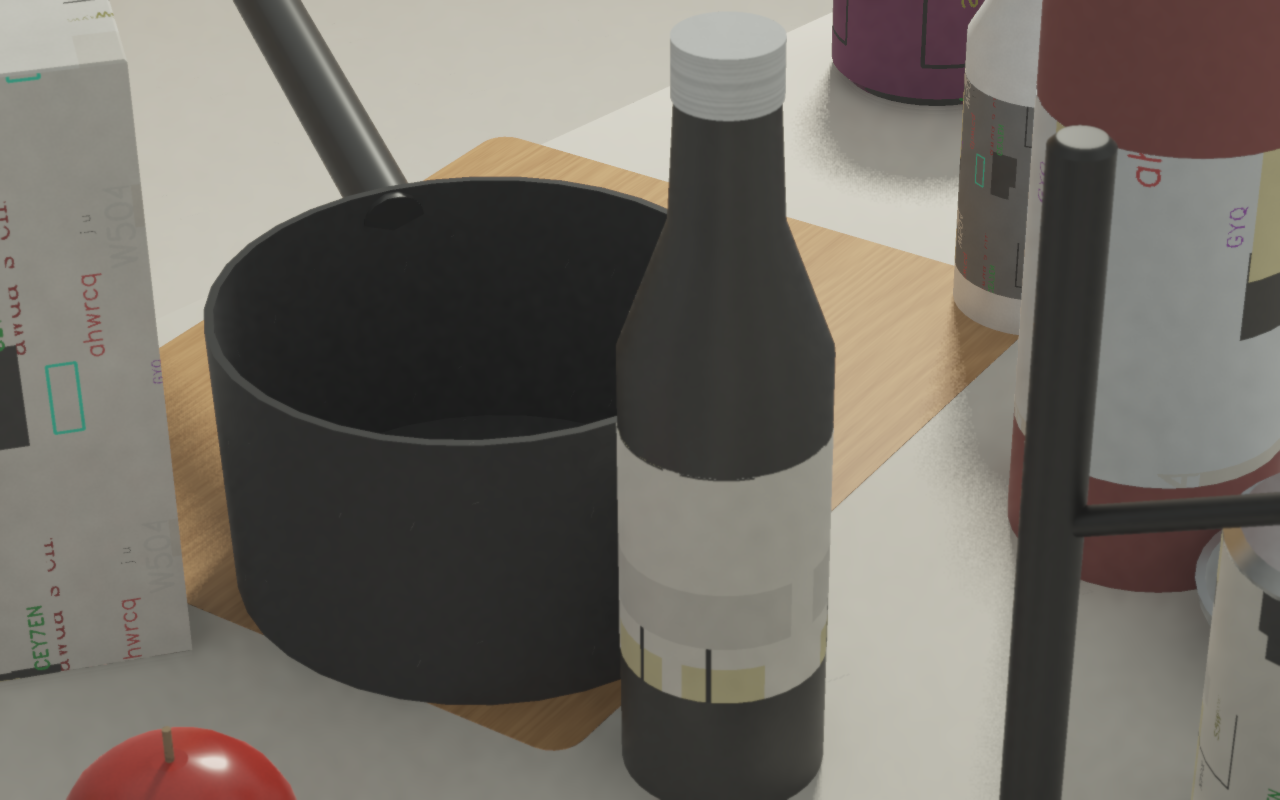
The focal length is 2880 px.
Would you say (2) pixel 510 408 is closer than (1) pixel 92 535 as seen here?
No

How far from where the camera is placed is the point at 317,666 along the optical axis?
2.917 feet

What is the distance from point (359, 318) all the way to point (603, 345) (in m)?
0.084

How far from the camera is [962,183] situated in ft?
3.473

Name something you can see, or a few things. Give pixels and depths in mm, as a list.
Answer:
- bottle (725, 448): 767 mm

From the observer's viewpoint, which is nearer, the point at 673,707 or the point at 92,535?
the point at 673,707

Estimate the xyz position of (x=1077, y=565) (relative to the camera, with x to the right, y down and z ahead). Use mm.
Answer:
(97, 37, 642)

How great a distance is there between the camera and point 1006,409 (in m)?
1.021

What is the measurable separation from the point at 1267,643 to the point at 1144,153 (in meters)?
0.168

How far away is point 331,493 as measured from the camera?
84.6cm

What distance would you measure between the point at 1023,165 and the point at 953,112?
202 mm

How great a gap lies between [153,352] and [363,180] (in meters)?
0.147

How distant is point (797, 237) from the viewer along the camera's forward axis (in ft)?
3.712

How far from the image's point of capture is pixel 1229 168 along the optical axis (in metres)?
0.846

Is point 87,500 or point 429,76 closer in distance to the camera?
point 87,500

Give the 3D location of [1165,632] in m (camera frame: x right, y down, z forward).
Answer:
(0.165, 0.073, 0.906)

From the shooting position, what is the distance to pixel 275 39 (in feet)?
3.380

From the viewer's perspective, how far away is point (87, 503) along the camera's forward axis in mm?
864
